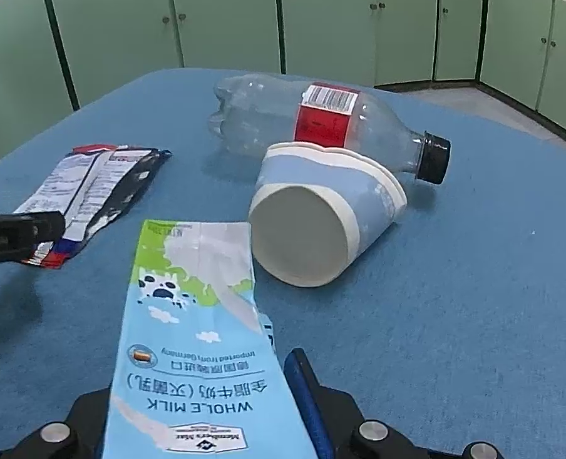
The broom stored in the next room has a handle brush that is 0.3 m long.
Q1. Range to pixel column 196, row 20 in centimetres?
A1. approximately 129.4 cm

Q2. is pixel column 474, row 323 behind pixel column 96, row 394 depth-wise
A2. yes

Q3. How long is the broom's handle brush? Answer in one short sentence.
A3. The handle brush is 0.3 m long.

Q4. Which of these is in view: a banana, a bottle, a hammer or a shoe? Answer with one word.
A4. Bottle

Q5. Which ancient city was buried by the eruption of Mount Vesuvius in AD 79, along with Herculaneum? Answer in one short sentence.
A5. Pompeii was buried by the eruption.

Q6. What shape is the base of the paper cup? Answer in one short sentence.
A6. The base of the cup is round.

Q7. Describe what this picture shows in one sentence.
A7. A milk package is in front of a gripper, with a paper cup, a clear plastic drink container and a crumpled wrapper lying on a blue surface behind it.

